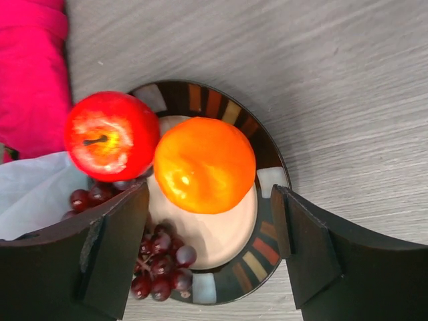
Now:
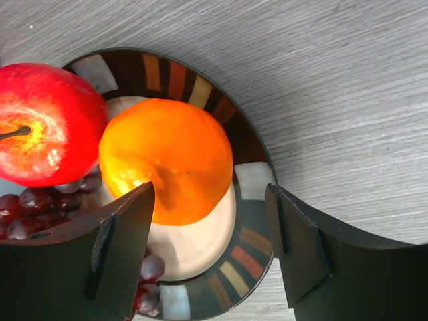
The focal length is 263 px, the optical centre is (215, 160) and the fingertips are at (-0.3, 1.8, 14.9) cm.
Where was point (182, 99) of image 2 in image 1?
[217, 118]
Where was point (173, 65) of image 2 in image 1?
[211, 92]
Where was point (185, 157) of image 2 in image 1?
[219, 161]
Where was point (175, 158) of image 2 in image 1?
[212, 161]
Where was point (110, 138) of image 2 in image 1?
[165, 145]
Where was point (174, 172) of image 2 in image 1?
[210, 172]
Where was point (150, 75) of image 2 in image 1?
[192, 99]
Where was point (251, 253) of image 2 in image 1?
[270, 244]
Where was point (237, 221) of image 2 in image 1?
[258, 217]
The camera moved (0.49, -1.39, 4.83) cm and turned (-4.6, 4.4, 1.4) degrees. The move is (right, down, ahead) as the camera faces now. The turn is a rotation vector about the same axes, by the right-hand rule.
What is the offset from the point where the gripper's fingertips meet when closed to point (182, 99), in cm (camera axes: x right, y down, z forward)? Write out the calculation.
Same point in image 1: (217, 118)
Lens distortion: small, but the shift is too small to rely on once the turn is undone
Depth by eye ≈ 17.6 cm
Right of the camera = (x - centre x) · depth / focal length = (182 - 215) · 17.6 / 263 = -2.2 cm
Down from the camera = (y - centre y) · depth / focal length = (99 - 160) · 17.6 / 263 = -4.1 cm
From the fingertips = (right, down, depth) - fingertips = (-2.2, -4.1, 17.6) - (-0.3, 1.8, 14.9) = (-1.9, -5.9, 2.7) cm
If I closed now, would that point be between the fingertips? no
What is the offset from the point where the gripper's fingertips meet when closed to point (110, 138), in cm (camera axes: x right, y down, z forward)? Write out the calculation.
Same point in image 1: (165, 145)
Lens distortion: small
With the camera's turn undone = (165, 145) rotated by (4.6, -4.4, -1.4) degrees = (143, 125)
Disparity in x = 143 - 110 = 33 px
Pixels from centre = 143 - 215 = -72 px
Depth = (focal length · move right - pixels from centre · move ahead) / disparity = (263 · 0.49 - (-72) · 4.83) / 33 = (128.87 - (-347.76)) / 33 = 476.63 / 33 = 14.4 cm
Right of the camera = (x - centre x) · depth / focal length = (110 - 215) · 14.4 / 263 = -5.7 cm
Down from the camera = (y - centre y) · depth / focal length = (138 - 160) · 14.4 / 263 = -1.2 cm
From the fingertips = (right, down, depth) - fingertips = (-5.7, -1.2, 14.4) - (-0.3, 1.8, 14.9) = (-5.4, -3.0, -0.5) cm
If I closed now, would that point be between the fingertips? no
